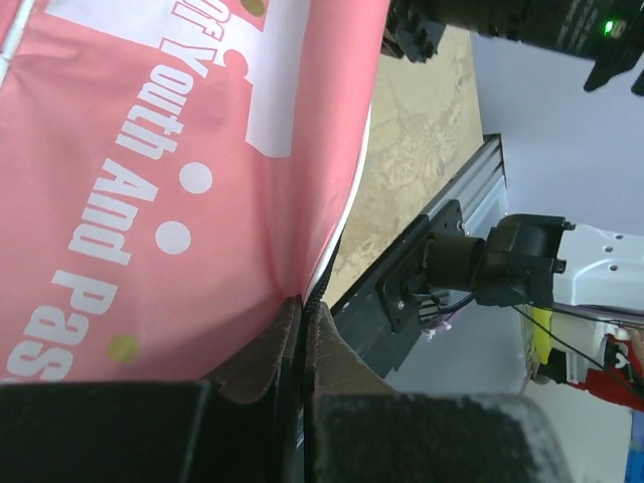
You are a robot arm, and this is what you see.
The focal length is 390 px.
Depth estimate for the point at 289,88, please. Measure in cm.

15.2

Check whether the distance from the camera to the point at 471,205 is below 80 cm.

Yes

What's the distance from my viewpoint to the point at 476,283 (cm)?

40.1

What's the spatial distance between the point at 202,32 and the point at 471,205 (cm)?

49.7

